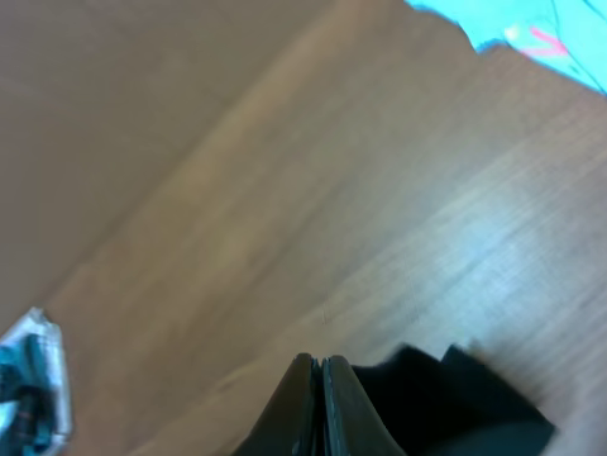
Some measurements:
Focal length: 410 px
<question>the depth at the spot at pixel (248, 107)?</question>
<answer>0.674m</answer>
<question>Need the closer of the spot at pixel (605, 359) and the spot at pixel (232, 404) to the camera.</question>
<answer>The spot at pixel (605, 359)</answer>
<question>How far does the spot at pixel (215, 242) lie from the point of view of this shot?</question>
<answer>0.651m</answer>
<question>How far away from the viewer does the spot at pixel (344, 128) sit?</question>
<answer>0.568m</answer>
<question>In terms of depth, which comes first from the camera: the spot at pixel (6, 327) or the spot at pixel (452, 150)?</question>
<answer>The spot at pixel (452, 150)</answer>
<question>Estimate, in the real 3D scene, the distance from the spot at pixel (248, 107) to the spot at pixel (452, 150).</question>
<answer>0.345m</answer>
